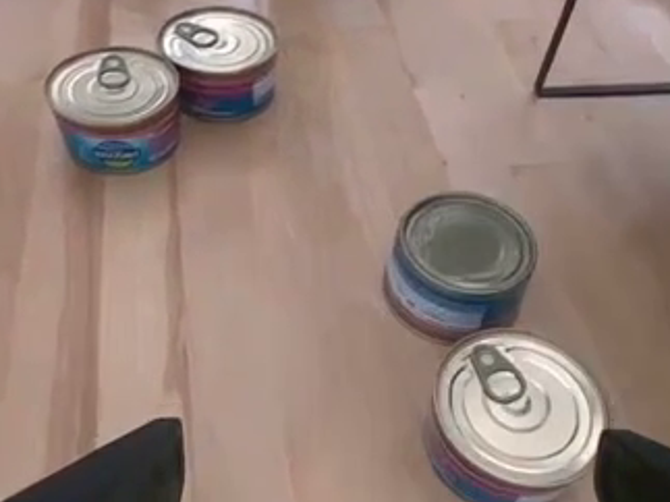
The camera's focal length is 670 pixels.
Q: A person stands in front of the camera, facing it. Which of their hands, right or left, is farther from the tin lid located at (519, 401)?
A: right
Q: Does the tin lid lie within pixel columns width / 2 to width?
A: yes
